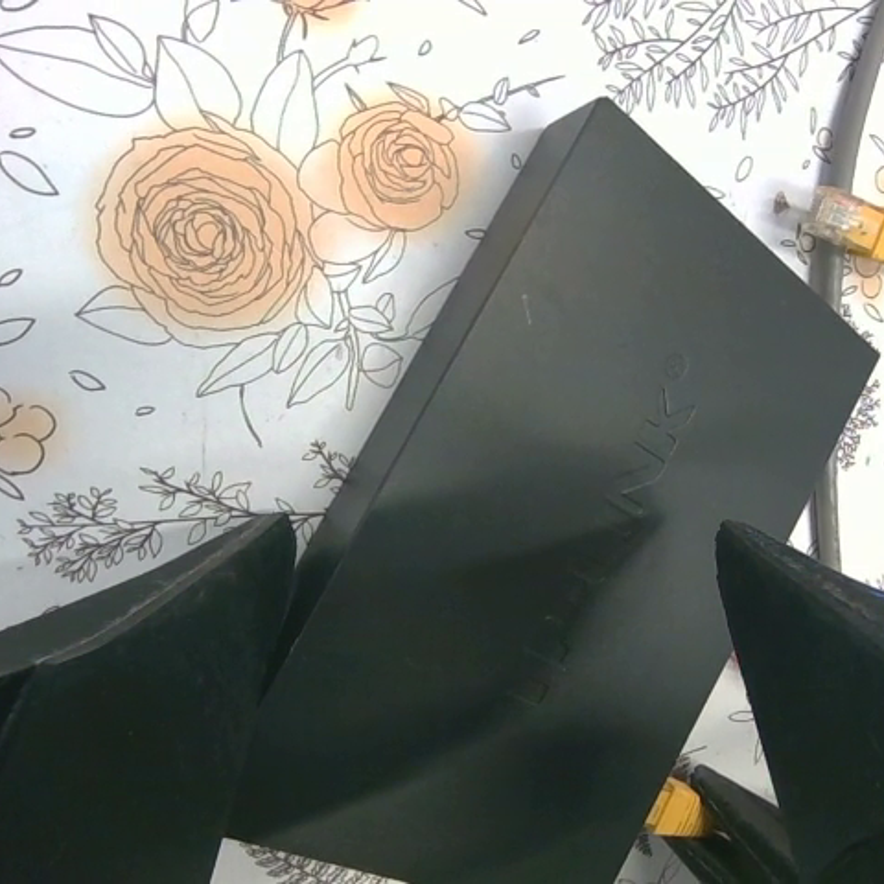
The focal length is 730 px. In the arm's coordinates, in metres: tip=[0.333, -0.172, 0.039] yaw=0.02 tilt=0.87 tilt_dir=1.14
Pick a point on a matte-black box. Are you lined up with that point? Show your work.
Matte-black box: at (628, 382)
Where the gripper would land if it went straight down: (503, 535)
Offset right in the picture ≈ 0.027 m
Offset up in the picture ≈ 0.031 m
Picture right, in the arm's axes = (cos(yaw), sin(yaw)) = (cos(0.02), sin(0.02)) = (1.000, 0.020)
Picture up, in the arm's axes = (-sin(yaw), cos(yaw)) = (-0.020, 1.000)
Move = offset right × picture right + offset up × picture up = 0.027 × (1.000, 0.020) + 0.031 × (-0.020, 1.000) = (0.026, 0.032) m
Goal = tip + move = (0.333, -0.172) + (0.026, 0.032) = (0.359, -0.140) m
Distance to move = √(0.026² + 0.032²) = 0.041 m
Lined up (within 0.02 m)? 0.041 ≥ 0.02, so no
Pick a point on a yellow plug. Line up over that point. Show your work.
Yellow plug: at (678, 814)
Where the gripper would land if it went straight down: (503, 535)
Offset right in the picture ≈ 0.054 m
Offset up in the picture ≈ -0.082 m
Picture right, in the arm's axes = (cos(yaw), sin(yaw)) = (cos(0.02), sin(0.02)) = (1.000, 0.020)
Picture up, in the arm's axes = (-sin(yaw), cos(yaw)) = (-0.020, 1.000)
Move = offset right × picture right + offset up × picture up = 0.054 × (1.000, 0.020) + (-0.082) × (-0.020, 1.000) = (0.056, -0.081) m
Goal = tip + move = (0.333, -0.172) + (0.056, -0.081) = (0.389, -0.253) m
Distance to move = √(0.056² + (-0.081)²) = 0.098 m
Lined up before the move (within 0.02 m)? 0.098 ≥ 0.02, so no
